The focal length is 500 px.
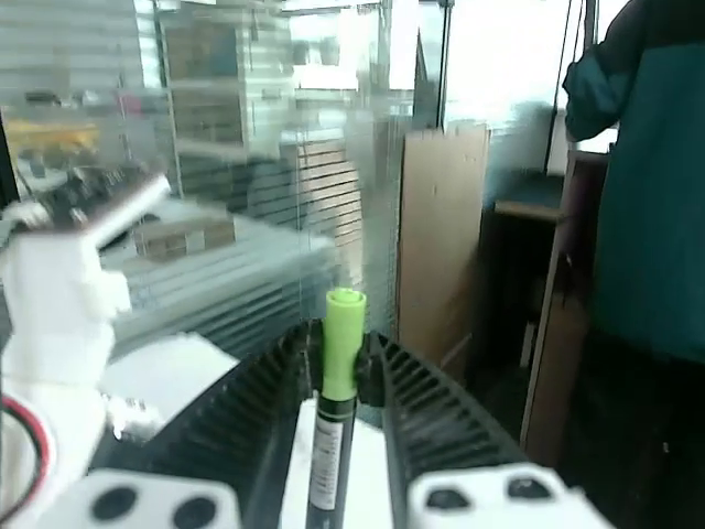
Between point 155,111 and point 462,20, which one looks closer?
point 155,111

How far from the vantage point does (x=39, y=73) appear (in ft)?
1.943

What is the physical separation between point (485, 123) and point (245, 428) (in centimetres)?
144.6

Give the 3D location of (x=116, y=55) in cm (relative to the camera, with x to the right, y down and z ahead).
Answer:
(-32.5, -27.5, 65.5)

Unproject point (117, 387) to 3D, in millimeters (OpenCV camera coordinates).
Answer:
(-309, 154, 628)

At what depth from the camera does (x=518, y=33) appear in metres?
1.433

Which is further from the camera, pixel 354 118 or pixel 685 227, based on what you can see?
pixel 354 118

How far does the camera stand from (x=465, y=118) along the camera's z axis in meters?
1.342

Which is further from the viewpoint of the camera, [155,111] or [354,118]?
[354,118]

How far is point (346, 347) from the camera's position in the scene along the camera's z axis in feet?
0.424

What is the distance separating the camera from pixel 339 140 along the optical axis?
101.9 centimetres

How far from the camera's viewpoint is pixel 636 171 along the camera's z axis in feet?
2.516

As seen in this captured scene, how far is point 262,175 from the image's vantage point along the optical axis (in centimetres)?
89.8

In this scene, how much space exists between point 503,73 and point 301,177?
2.611 ft

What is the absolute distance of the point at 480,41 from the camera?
4.283 feet

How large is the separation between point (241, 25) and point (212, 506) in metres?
0.848

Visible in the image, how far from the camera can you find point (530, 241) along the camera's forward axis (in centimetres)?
173.5

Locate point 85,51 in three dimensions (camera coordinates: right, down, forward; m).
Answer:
(-0.350, -0.269, 0.626)

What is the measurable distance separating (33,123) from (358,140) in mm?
611

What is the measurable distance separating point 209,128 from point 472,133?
81.9 centimetres

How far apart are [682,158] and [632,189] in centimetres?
8.7
